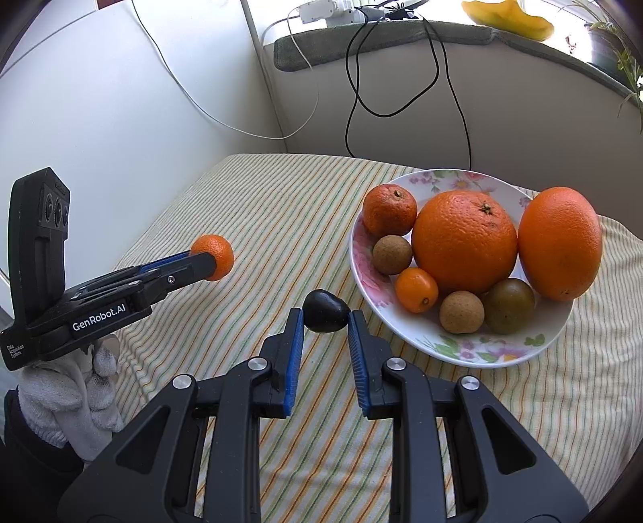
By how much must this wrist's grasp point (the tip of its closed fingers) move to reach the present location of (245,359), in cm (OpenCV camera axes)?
(-5.4, 3.6, 2.4)

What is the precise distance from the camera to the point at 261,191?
0.29 m

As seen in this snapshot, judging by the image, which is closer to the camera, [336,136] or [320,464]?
[320,464]

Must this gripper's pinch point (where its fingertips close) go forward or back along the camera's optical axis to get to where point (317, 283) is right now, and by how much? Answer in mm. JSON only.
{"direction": "forward", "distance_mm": 59}

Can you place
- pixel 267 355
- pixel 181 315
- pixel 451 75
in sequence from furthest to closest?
pixel 451 75, pixel 181 315, pixel 267 355

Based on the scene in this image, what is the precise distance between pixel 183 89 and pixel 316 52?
0.24 metres

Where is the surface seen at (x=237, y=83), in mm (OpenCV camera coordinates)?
(-169, -338, 384)

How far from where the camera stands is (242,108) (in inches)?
16.42

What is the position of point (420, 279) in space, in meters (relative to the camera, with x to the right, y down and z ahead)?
(0.051, 0.013, 0.124)

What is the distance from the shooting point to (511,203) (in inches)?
6.52

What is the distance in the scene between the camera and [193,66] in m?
0.29

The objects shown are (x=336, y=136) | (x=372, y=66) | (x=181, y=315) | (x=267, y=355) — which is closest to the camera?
(x=267, y=355)

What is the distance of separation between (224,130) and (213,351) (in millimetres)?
402

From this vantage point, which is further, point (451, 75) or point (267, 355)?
point (451, 75)

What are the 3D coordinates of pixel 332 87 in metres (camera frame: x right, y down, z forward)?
(0.018, -0.315, 0.392)

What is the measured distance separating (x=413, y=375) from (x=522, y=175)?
0.47 meters

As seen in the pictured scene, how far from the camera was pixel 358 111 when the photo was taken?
1.354 ft

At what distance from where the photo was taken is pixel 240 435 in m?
0.05

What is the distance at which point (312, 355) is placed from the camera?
0.15 m

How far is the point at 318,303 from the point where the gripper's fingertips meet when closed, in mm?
20

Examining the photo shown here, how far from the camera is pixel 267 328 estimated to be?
0.553 feet

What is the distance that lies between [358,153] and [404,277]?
0.42m

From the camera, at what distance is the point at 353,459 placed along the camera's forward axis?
9.9 centimetres

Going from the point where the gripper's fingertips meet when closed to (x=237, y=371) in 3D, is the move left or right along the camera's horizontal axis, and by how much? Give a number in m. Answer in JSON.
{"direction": "left", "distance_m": 0.029}

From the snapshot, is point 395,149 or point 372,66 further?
point 395,149

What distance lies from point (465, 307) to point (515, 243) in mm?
53

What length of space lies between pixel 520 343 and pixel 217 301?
8.69 inches
